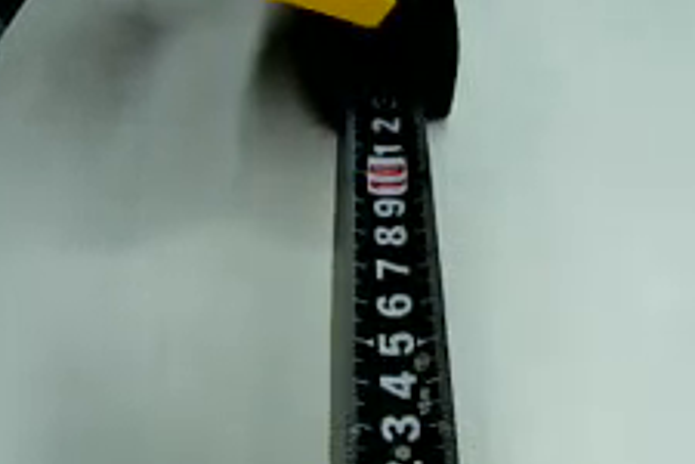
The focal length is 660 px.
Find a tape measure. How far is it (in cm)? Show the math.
Location: (396, 412)
Endpoints: (337, 348), (445, 337)
Span in the image = sqrt((445 - 337)^2 + (348 - 337)^2) = 109 px
Actual span: about 2.2 cm
Distance = focal length * actual span / span in the image = 660 * 2.2 / 109 = 13.3 cm
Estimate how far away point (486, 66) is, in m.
0.217
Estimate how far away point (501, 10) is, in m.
0.236
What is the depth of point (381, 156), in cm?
17.2
